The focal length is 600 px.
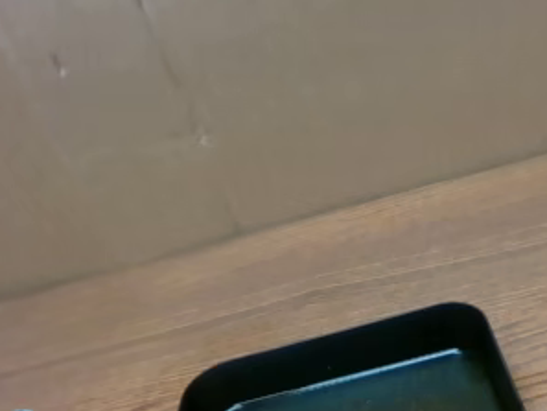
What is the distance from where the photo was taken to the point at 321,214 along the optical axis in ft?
2.104

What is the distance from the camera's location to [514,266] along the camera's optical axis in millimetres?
431

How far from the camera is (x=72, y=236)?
0.689m

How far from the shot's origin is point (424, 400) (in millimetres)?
337

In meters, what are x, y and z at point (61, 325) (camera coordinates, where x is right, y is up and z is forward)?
(-0.211, -0.121, 0.618)

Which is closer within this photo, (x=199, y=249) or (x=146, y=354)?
(x=146, y=354)

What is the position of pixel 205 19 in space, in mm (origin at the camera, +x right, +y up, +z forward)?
(-61, 170, 563)

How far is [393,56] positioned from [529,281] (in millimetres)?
253

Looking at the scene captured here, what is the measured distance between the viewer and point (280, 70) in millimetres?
576

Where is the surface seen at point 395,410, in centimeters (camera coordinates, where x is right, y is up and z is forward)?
(7.1, -11.9, 33.9)

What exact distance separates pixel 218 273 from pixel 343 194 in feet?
0.505

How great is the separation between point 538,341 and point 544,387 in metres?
0.039

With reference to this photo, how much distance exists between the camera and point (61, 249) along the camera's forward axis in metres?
0.700

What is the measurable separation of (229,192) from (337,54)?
18.5 centimetres

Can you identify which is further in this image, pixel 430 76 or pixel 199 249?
pixel 199 249

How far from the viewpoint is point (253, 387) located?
1.259ft

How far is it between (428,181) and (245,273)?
0.692 feet

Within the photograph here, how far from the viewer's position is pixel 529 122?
0.571m

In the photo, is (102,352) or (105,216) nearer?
(102,352)

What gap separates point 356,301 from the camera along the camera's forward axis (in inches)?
18.27

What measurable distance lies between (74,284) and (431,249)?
0.419 meters
